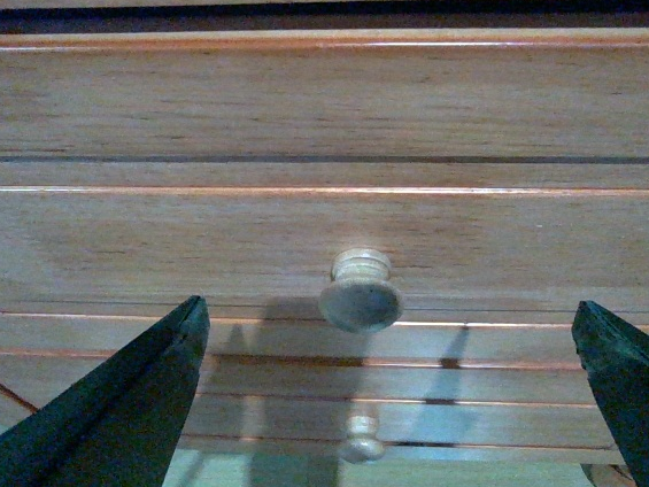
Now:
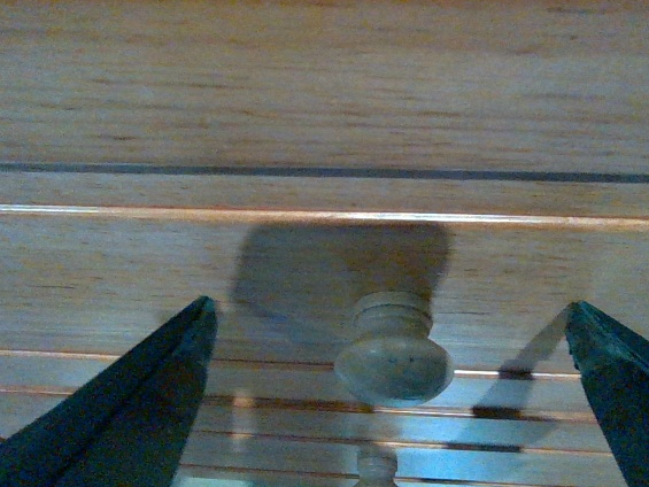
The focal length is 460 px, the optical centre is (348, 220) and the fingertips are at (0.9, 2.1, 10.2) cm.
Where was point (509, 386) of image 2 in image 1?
[459, 335]
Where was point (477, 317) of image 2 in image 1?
[423, 270]
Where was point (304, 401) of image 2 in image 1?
[302, 357]
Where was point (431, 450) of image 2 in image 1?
[405, 406]
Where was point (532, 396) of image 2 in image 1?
[479, 344]
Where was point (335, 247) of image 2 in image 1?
[317, 214]
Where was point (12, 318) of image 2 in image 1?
[72, 281]
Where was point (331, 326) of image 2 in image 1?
[319, 281]
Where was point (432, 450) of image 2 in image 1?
[406, 406]
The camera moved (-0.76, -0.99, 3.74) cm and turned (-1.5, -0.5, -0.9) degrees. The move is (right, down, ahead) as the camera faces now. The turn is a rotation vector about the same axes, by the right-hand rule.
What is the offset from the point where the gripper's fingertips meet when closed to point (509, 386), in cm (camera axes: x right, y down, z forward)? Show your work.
Match in image 1: (459, 335)
Lens distortion: small
With the camera's turn undone = (459, 335) rotated by (1.5, 0.5, 0.9) degrees = (461, 324)
Shift in y = 324 − 386 = -62 px
Pixels from centre = 324 − 220 = 104 px
Depth = (focal length × move down − pixels from centre × move ahead) / shift = (460 × (-0.99) − 104 × 3.74) / (-62) = (-455.4 − 388.96) / (-62) = -844.36 / (-62) = 13.6 cm
Right of the camera = (x − centre x) × depth / focal length = (509 − 348) × 13.6 / 460 = 4.8 cm
Down from the camera = (y − centre y) × depth / focal length = (386 − 220) × 13.6 / 460 = 4.9 cm
Offset = (right, down, depth) − fingertips = (4.8, 4.9, 13.6) − (0.9, 2.1, 10.2) = (3.9, 2.8, 3.4) cm
Would closing now pinch that exact spot? no
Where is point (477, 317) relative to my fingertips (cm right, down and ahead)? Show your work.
Match in image 1: (423, 270)
Lens distortion: small
With the camera's turn undone = (423, 270) rotated by (1.5, 0.5, 0.9) degrees = (426, 259)
Shift in y = 259 − 317 = -58 px
Pixels from centre = 259 − 220 = 39 px
Depth = (focal length × move down − pixels from centre × move ahead) / shift = (460 × (-0.99) − 39 × 3.74) / (-58) = (-455.4 − 145.86) / (-58) = -601.26 / (-58) = 10.4 cm
Right of the camera = (x − centre x) × depth / focal length = (477 − 348) × 10.4 / 460 = 2.9 cm
Down from the camera = (y − centre y) × depth / focal length = (317 − 220) × 10.4 / 460 = 2.2 cm
Offset = (right, down, depth) − fingertips = (2.9, 2.2, 10.4) − (0.9, 2.1, 10.2) = (2.0, 0.1, 0.2) cm
Would closing now pinch that exact spot? maybe
